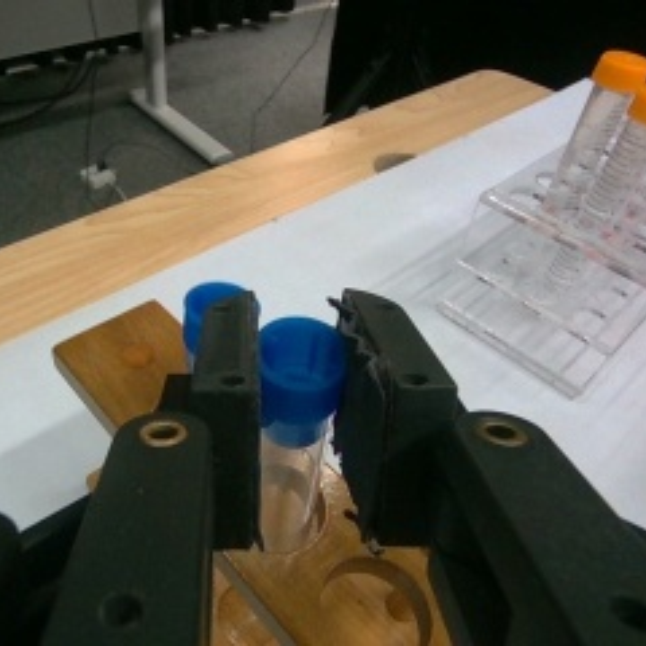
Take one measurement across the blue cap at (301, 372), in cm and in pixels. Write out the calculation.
Real span ≈ 2.1 cm
Opposite edges: (301, 318), (301, 445)
Span in pixels = 445 − 318 = 127 px
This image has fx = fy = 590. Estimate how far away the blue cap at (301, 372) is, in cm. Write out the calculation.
Depth = focal length × real span / span in pixels = 590 × 2.1 / 127 = 9.8 cm
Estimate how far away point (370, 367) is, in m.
0.08
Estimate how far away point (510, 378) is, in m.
0.28
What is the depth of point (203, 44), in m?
2.28
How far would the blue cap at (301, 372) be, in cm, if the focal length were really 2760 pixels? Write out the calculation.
Depth = focal length × real span / span in pixels = 2760 × 2.1 / 127 = 45.6 cm
